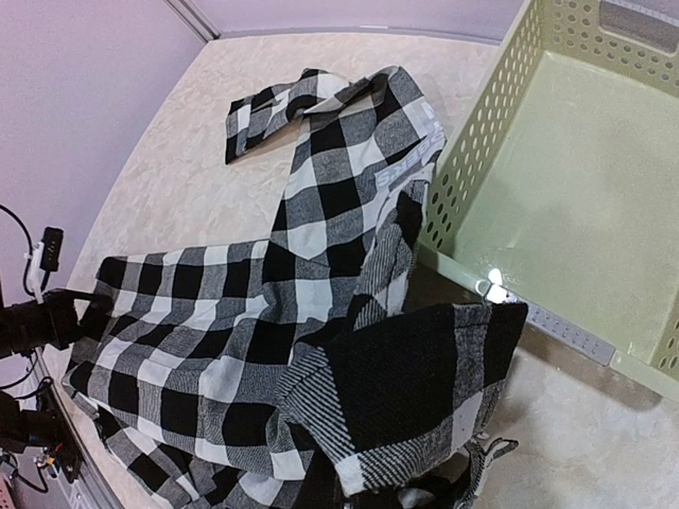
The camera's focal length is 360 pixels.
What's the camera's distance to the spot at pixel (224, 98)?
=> 49.3cm.
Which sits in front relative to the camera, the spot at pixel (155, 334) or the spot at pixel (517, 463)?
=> The spot at pixel (517, 463).
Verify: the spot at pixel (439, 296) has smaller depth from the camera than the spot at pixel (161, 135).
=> Yes.
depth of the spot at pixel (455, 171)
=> 23.5cm.
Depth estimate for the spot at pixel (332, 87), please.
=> 37.5cm.
